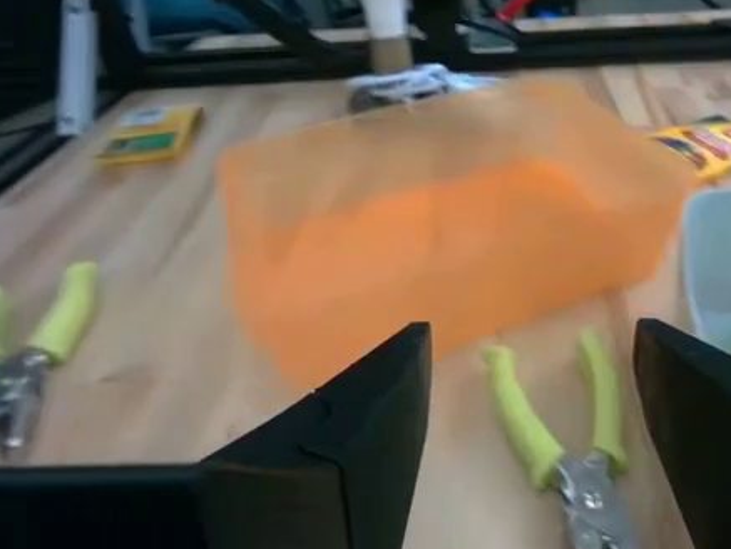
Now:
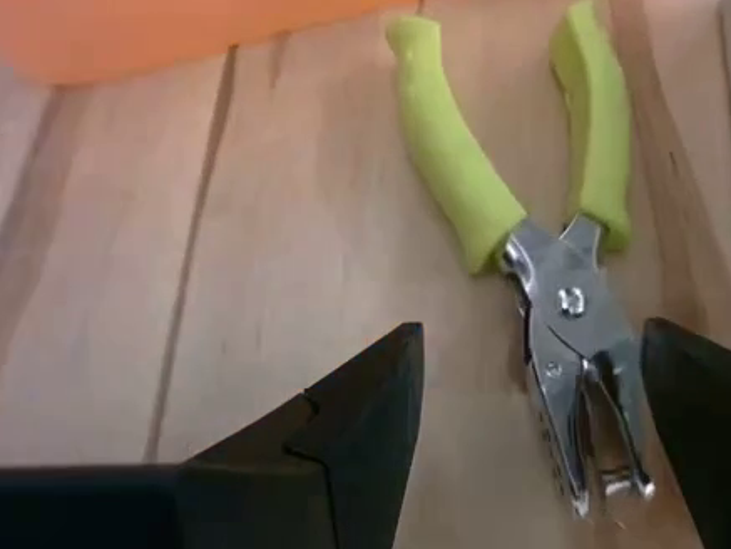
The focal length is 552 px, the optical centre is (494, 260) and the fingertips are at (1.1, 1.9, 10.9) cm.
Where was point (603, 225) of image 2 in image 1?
[609, 455]
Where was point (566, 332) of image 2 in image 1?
[591, 518]
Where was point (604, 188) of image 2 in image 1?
[607, 433]
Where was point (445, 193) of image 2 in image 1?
[518, 442]
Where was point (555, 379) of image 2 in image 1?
[587, 543]
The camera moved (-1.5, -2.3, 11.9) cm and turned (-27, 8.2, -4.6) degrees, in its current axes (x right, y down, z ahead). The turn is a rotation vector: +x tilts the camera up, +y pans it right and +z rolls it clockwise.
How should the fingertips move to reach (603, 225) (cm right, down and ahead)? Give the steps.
In image 1: (609, 455)
Lens distortion: small
Without the rotation = (609, 455) rotated by (27, -8.2, 4.6) degrees = (519, 191)
Shift in x = 519 - 603 = -84 px
Pixels from centre = 519 - 494 = 25 px
Depth = (focal length * move right - pixels from centre * move ahead) / shift = (552 * (-1.5) - 25 * 11.9) / (-84) = (-828 - 297.5) / (-84) = -1125.5 / (-84) = 13.4 cm
Right of the camera = (x - centre x) * depth / focal length = (603 - 494) * 13.4 / 552 = 2.6 cm
Down from the camera = (y - centre y) * depth / focal length = (225 - 260) * 13.4 / 552 = -0.8 cm
From the fingertips = (right, down, depth) - fingertips = (2.6, -0.8, 13.4) - (1.1, 1.9, 10.9) = (1.5, -2.7, 2.5) cm
Between the fingers? no
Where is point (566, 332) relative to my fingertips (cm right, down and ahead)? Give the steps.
In image 1: (591, 518)
Lens distortion: small
Without the rotation = (591, 518) rotated by (27, -8.2, 4.6) degrees = (496, 243)
Shift in y = 243 - 332 = -89 px
Pixels from centre = 243 - 260 = -17 px
Depth = (focal length * move down - pixels from centre * move ahead) / shift = (552 * (-2.3) - (-17) * 11.9) / (-89) = (-1269.6 - (-202.3)) / (-89) = -1067.3 / (-89) = 12.0 cm
Right of the camera = (x - centre x) * depth / focal length = (566 - 494) * 12.0 / 552 = 1.6 cm
Down from the camera = (y - centre y) * depth / focal length = (332 - 260) * 12.0 / 552 = 1.6 cm
From the fingertips = (right, down, depth) - fingertips = (1.6, 1.6, 12.0) - (1.1, 1.9, 10.9) = (0.5, -0.3, 1.1) cm
Between the fingers? maybe
